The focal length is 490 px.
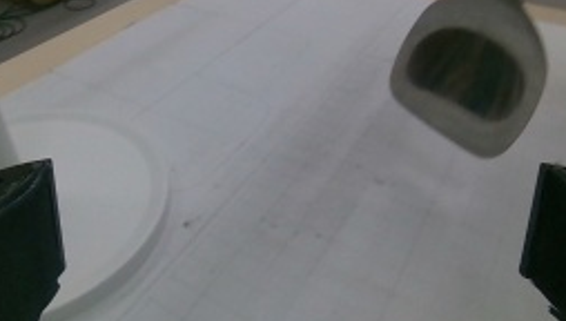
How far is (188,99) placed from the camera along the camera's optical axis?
17.44 inches

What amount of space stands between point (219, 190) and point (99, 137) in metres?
0.110

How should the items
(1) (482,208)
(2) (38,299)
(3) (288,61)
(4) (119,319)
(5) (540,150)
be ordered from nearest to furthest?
1. (2) (38,299)
2. (4) (119,319)
3. (1) (482,208)
4. (5) (540,150)
5. (3) (288,61)

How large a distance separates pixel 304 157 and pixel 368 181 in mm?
54

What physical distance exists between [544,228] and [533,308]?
0.817 feet

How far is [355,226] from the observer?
13.23 inches

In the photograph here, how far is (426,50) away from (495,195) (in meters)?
0.131

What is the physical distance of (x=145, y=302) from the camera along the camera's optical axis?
279 mm

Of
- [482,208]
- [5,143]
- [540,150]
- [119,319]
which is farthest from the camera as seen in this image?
[540,150]

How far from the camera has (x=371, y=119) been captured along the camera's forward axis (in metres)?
0.434

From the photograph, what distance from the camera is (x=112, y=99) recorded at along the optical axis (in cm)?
43.7

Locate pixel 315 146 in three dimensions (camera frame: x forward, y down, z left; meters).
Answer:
(0.400, -0.012, -0.025)

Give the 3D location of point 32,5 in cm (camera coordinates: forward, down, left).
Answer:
(203.5, -68.5, 110.9)

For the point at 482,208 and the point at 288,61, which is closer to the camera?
the point at 482,208

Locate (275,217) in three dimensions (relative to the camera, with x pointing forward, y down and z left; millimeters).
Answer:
(337, 39, 6)

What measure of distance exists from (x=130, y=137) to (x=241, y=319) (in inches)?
7.05

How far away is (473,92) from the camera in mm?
299

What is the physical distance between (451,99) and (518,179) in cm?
11.6

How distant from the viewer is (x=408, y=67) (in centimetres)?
32.1

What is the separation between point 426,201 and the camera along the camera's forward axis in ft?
1.176

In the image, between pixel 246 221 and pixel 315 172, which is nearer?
pixel 246 221

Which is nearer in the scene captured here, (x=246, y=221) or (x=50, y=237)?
(x=50, y=237)

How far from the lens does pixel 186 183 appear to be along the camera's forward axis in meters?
0.357
